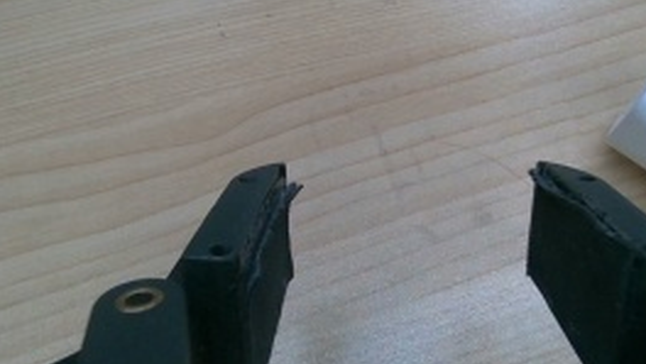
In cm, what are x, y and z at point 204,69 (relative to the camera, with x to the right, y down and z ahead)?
(-4.2, -4.0, 19.1)

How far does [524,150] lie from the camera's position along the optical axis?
0.160m

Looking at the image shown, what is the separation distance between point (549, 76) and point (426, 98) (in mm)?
42

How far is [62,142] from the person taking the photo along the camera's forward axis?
0.181m

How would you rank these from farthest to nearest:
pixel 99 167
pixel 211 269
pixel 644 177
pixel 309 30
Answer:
1. pixel 309 30
2. pixel 99 167
3. pixel 644 177
4. pixel 211 269

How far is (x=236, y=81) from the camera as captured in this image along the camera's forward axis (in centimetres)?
18.6

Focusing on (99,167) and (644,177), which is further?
(99,167)

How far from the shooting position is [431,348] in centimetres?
13.4

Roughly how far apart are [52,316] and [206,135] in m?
0.068

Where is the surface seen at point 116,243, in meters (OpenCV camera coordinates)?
(-0.060, 0.018, 0.160)

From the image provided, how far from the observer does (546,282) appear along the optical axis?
9.2cm

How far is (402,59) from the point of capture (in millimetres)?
183

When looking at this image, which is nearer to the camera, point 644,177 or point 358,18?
point 644,177

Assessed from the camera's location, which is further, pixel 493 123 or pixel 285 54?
pixel 285 54

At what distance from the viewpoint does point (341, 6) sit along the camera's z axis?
7.87 inches

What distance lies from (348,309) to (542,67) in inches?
4.13

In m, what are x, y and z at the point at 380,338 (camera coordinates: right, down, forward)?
(0.015, 0.040, 0.136)

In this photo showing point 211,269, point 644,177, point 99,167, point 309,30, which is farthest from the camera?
point 309,30

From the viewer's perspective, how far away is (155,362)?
59 mm

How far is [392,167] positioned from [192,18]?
0.101 metres

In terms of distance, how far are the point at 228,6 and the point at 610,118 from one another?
143 mm

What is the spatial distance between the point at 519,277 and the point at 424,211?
0.104ft

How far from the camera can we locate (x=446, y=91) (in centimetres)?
17.4
